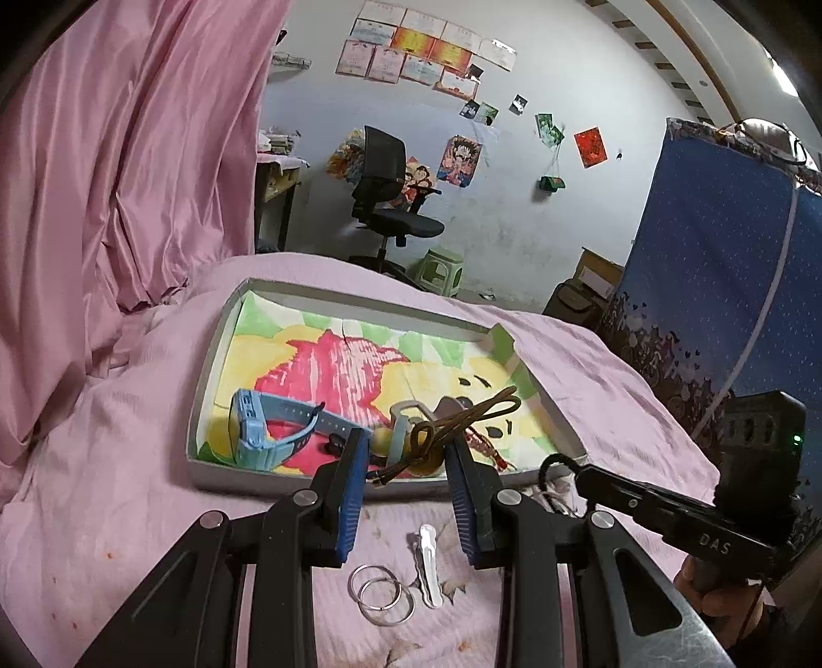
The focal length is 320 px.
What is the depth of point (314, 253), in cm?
205.8
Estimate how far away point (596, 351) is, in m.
0.660
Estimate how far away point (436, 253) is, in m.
2.063
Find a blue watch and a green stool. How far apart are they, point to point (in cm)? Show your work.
Blue watch: at (255, 450), depth ≈ 16.2 cm
Green stool: at (441, 270), depth ≈ 208.6 cm
Gap in the image plane ≈ 72.4 cm
Depth gap = 208.6 − 16.2 = 192.4 cm
Straight-line distance = √(gap in the image plane² + depth gap²) = √(72.4² + 192.4²) = 205.6 cm
